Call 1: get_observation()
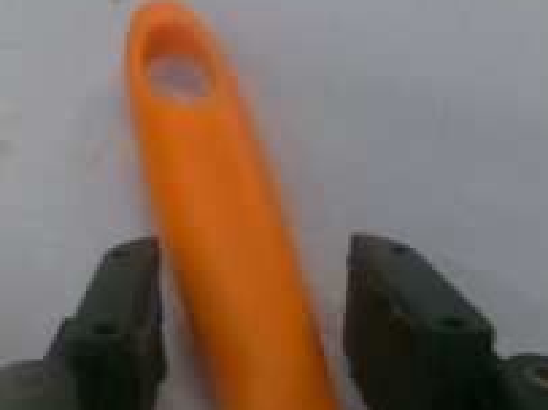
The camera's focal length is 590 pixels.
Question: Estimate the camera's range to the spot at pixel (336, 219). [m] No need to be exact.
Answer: Looking through the camera, the spot at pixel (336, 219) is about 0.13 m away.

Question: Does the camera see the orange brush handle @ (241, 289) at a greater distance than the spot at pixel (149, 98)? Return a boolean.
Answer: false

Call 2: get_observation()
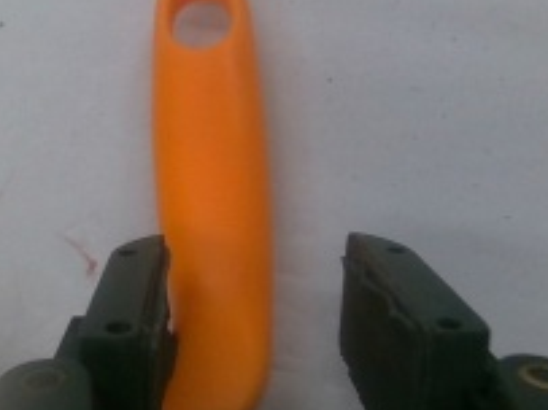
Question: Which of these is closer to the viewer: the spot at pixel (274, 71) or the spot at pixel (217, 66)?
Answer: Between the spot at pixel (274, 71) and the spot at pixel (217, 66), the one more in the foreground is the spot at pixel (217, 66).

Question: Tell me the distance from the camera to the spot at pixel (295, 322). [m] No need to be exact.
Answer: The spot at pixel (295, 322) lies at roughly 0.12 m from the camera.

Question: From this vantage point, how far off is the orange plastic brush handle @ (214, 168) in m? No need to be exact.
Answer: The camera depth at the orange plastic brush handle @ (214, 168) is 0.10 m.

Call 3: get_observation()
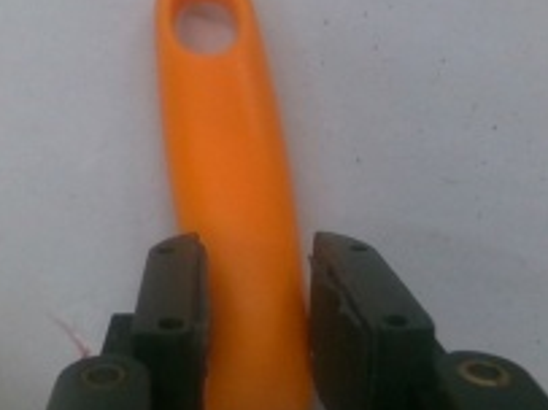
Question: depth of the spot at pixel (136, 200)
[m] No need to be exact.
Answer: Measured from the camera, the spot at pixel (136, 200) is 0.13 m away.

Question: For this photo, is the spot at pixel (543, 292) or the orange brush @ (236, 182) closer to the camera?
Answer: Of the orange brush @ (236, 182) and the spot at pixel (543, 292), the one nearer the lens is the orange brush @ (236, 182).

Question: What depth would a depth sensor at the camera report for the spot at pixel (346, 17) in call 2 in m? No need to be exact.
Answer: Looking through the camera, the spot at pixel (346, 17) in call 2 is about 0.16 m away.

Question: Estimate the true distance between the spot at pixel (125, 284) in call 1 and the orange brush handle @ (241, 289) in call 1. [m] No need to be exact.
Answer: From the spot at pixel (125, 284) in call 1 to the orange brush handle @ (241, 289) in call 1 it is 0.02 m.

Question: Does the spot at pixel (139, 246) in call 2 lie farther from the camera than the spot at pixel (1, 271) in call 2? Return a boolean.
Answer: false

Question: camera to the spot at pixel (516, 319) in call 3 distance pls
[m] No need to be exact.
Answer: The picture puts the spot at pixel (516, 319) in call 3 at a depth of 0.12 m.

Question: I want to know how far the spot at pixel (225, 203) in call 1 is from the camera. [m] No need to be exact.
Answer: The z-distance from the camera to the spot at pixel (225, 203) in call 1 is 0.10 m.

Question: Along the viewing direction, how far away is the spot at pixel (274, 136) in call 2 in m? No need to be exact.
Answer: The estimated depth of the spot at pixel (274, 136) in call 2 from the camera is 0.14 m.

